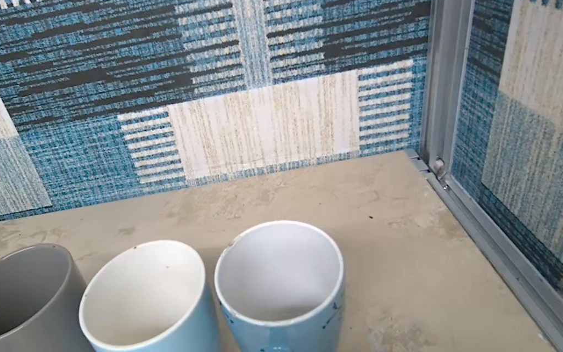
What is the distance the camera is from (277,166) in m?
0.545

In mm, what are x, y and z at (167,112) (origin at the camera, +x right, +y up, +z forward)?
(-156, 81, 488)

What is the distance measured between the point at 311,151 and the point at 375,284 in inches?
9.16

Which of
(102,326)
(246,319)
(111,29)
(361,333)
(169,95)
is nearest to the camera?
(246,319)

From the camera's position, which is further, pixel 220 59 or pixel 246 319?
pixel 220 59

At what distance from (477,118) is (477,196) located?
3.67 inches

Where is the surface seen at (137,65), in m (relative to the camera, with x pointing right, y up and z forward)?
(-0.184, 0.131, 0.454)

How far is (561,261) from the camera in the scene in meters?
0.370

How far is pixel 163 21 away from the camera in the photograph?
17.07 inches

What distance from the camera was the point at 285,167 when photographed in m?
0.546

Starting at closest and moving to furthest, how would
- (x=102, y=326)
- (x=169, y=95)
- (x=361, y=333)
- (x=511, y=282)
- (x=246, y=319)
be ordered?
1. (x=246, y=319)
2. (x=102, y=326)
3. (x=361, y=333)
4. (x=511, y=282)
5. (x=169, y=95)

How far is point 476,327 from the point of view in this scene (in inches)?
12.14

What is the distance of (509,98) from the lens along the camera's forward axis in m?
0.401

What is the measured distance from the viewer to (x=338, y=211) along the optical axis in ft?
1.420

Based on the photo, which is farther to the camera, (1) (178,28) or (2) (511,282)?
(1) (178,28)

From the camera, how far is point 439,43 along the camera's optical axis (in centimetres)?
46.0

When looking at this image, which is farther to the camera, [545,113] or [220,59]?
[220,59]

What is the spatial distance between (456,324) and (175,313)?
8.82 inches

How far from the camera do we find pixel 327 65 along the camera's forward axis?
0.485m

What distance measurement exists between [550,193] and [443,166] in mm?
174

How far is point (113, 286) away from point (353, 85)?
375 mm

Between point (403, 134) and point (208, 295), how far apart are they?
397 millimetres

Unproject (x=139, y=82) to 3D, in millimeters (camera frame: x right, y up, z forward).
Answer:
(-186, 114, 464)
